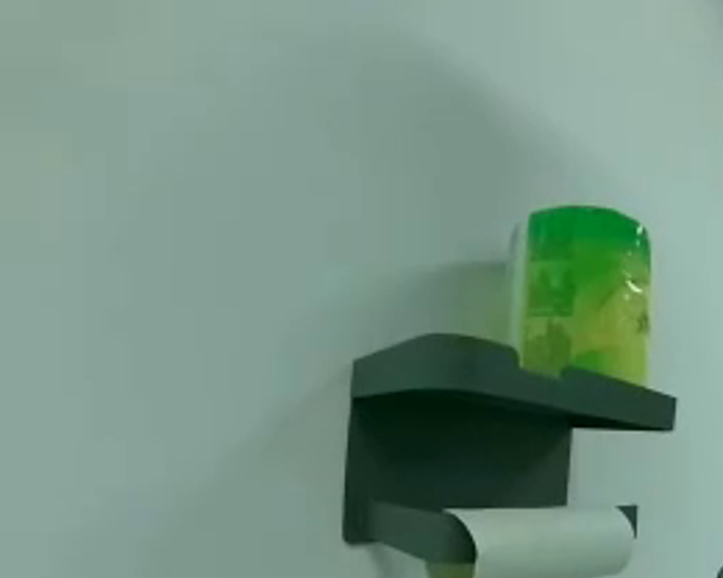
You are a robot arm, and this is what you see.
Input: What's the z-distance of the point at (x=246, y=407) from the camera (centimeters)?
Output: ~20.8 cm
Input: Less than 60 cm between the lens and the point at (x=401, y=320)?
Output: Yes
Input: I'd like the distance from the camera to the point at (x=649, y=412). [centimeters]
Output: ~17.9 cm
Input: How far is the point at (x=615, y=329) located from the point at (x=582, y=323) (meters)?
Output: ~0.019 m
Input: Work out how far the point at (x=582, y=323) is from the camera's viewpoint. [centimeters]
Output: ~19.2 cm
